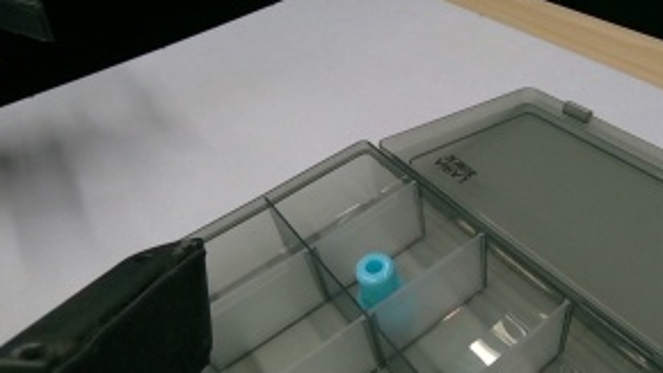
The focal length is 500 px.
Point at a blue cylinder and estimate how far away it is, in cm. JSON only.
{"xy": [378, 278], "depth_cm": 21.6}
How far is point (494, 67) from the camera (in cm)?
40.0
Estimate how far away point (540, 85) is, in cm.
37.2
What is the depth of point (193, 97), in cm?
43.3
